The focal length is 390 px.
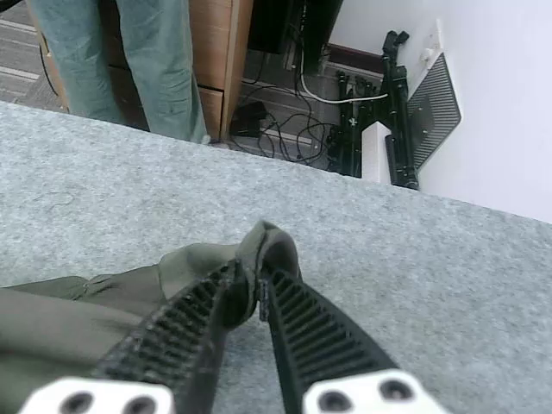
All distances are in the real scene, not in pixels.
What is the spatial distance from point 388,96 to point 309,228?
1.04m

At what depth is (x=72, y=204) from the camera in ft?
0.94

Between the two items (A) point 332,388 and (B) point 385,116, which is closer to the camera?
(A) point 332,388

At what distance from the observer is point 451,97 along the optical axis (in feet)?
3.05

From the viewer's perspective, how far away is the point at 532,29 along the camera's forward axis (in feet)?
2.31

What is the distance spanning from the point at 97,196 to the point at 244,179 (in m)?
0.11

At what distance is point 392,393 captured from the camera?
0.253 feet

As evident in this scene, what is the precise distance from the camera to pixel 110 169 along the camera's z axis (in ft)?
1.00

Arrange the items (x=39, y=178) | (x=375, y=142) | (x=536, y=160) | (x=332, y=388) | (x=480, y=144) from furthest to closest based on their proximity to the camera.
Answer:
(x=375, y=142), (x=480, y=144), (x=536, y=160), (x=39, y=178), (x=332, y=388)

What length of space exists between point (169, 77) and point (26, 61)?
700 mm

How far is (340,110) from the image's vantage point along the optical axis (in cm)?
131.0

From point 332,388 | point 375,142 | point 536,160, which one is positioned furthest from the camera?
point 375,142

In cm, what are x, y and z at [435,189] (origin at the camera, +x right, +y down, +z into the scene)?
(38.0, -3.0, 91.0)

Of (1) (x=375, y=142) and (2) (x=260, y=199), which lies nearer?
(2) (x=260, y=199)

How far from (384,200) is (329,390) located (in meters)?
0.27

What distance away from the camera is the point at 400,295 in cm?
29.2

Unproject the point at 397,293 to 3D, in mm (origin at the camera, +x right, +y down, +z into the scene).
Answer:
(94, 68, 292)

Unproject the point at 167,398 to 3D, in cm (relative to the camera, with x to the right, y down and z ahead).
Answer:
(-1.9, 3.6, 7.3)

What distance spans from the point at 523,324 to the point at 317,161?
3.110ft

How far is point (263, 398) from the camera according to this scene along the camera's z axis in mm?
244

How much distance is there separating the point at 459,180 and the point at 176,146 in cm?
68.8

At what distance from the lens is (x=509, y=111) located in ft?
2.37

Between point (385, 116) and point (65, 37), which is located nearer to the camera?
point (65, 37)
